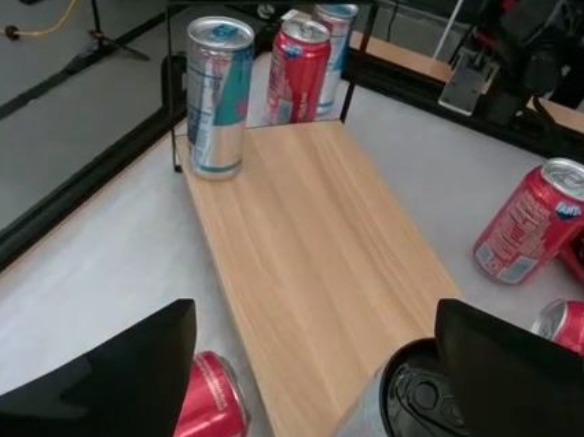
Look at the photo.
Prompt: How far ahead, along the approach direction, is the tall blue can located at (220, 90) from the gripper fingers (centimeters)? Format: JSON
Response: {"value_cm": 27.7}

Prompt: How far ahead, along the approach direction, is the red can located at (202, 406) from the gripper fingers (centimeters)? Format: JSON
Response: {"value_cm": 12.6}

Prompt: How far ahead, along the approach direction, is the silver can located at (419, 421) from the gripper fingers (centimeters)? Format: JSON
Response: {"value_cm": 2.0}

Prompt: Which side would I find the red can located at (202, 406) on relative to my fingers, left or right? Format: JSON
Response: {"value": "left"}

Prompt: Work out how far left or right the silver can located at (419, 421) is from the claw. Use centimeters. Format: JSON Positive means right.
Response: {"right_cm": 3.8}

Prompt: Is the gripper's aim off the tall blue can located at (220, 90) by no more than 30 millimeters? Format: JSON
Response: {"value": false}

